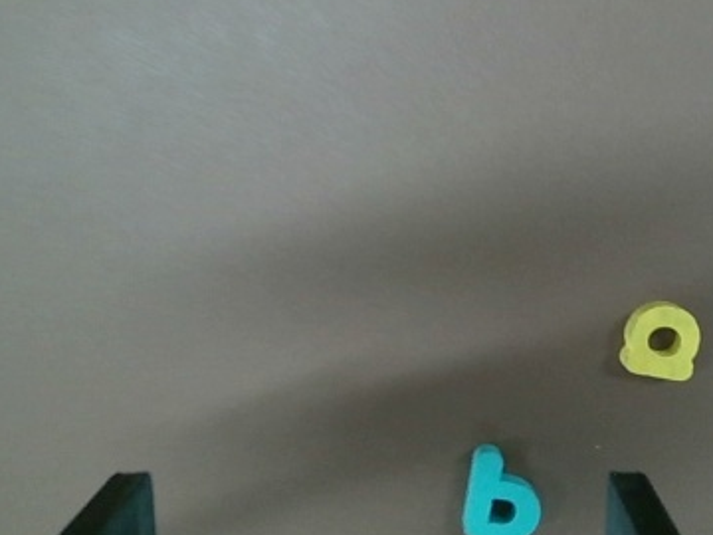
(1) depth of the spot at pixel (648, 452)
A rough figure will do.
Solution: Around 0.27 m
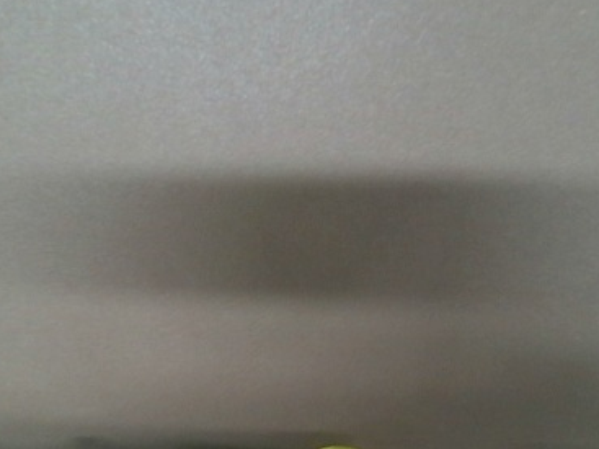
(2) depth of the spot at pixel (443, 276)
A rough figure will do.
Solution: Around 0.16 m
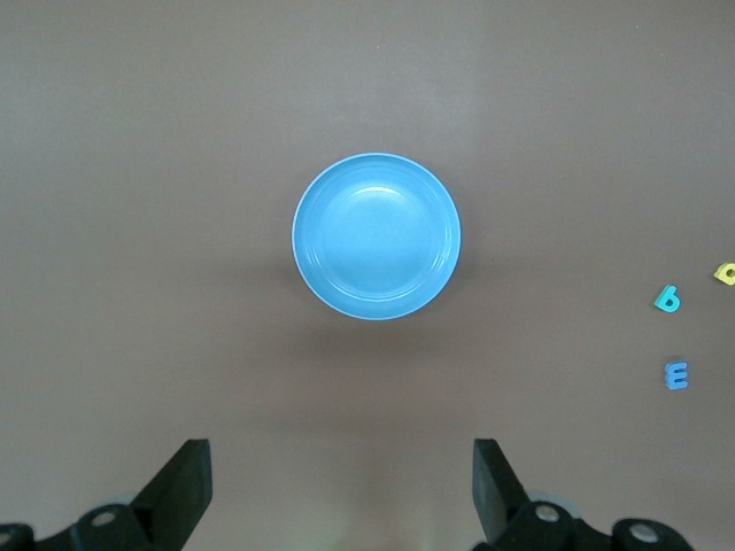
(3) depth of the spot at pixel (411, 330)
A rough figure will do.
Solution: Around 0.57 m
